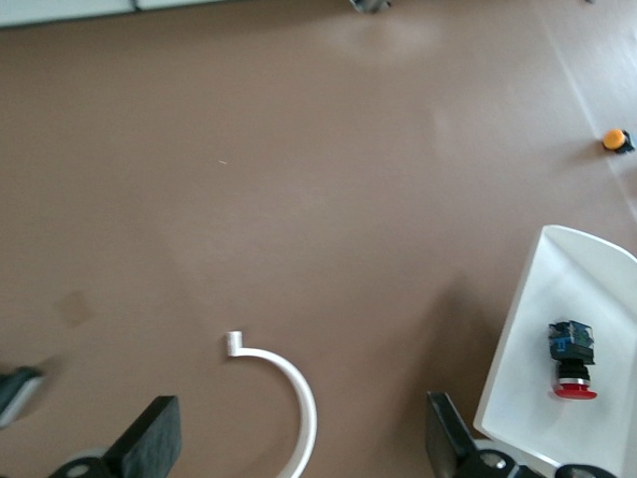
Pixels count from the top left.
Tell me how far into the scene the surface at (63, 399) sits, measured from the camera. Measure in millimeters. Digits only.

375

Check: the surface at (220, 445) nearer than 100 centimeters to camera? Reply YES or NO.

YES

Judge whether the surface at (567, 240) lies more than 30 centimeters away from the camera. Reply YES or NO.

YES

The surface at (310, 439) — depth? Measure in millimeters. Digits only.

440

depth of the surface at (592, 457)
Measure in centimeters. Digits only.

43.2

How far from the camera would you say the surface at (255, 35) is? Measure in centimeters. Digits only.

54.1

